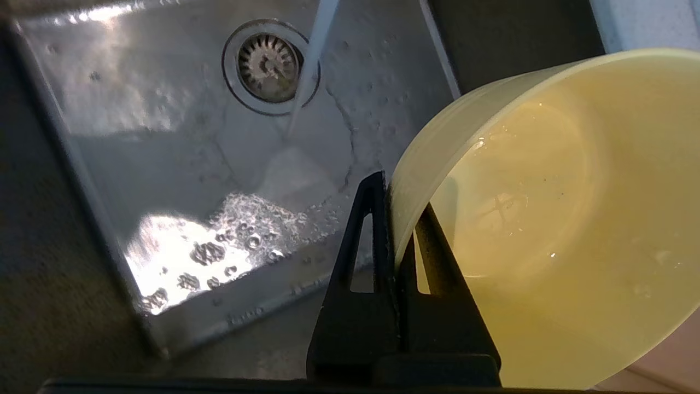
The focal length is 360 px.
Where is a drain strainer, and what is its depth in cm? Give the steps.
Position in the image: (266, 45)
Endpoints: (223, 55), (299, 74)
Apparent size = √((299 - 223)² + (74 - 55)²) = 78 px
Physical size ≈ 8.8 cm
Depth = focal length × physical size / apparent size = 360 × 8.8 / 78 = 40.6 cm
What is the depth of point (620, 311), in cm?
13.7
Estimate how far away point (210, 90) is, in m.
0.40
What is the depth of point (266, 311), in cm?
40.7
